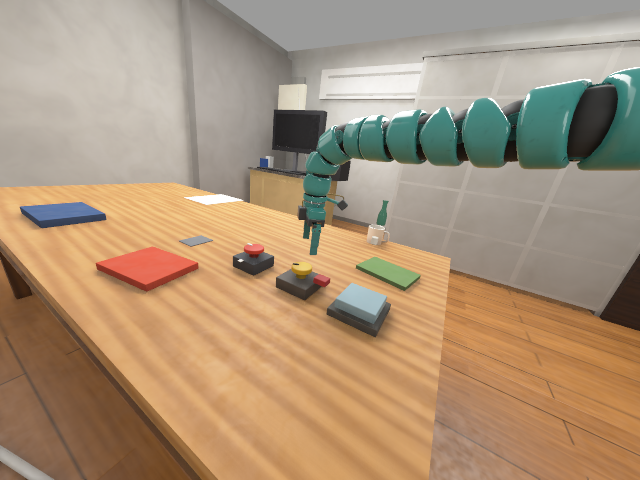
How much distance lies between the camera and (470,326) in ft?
6.263

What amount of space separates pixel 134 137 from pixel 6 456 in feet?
9.872

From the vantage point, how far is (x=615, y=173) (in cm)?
202.9

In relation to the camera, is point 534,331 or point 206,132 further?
point 206,132

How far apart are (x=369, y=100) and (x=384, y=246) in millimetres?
3594

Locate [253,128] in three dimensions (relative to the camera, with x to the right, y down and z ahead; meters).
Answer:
(-1.154, -1.934, 3.986)

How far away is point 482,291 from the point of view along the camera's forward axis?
2.522 metres

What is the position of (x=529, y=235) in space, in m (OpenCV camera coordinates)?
(2.210, -0.047, 2.424)

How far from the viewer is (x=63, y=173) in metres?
2.350

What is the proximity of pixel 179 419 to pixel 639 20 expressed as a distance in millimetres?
4873

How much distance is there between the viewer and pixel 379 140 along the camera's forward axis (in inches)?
17.47

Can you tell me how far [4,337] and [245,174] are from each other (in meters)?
3.321

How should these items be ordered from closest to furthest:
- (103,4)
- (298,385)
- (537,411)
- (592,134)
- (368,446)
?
(592,134), (368,446), (298,385), (537,411), (103,4)

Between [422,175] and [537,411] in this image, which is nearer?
[537,411]

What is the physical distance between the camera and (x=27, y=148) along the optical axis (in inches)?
83.32

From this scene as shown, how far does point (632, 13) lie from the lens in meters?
2.424

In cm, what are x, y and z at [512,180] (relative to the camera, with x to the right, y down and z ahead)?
(200.1, -61.9, 238.8)

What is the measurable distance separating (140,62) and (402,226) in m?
3.683

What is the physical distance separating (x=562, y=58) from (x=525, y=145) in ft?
9.659

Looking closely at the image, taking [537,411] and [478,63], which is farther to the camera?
[478,63]

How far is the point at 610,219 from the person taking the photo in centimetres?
210.8

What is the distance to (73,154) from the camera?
2.375 metres

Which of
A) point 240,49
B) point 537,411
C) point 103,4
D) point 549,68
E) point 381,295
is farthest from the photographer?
point 240,49
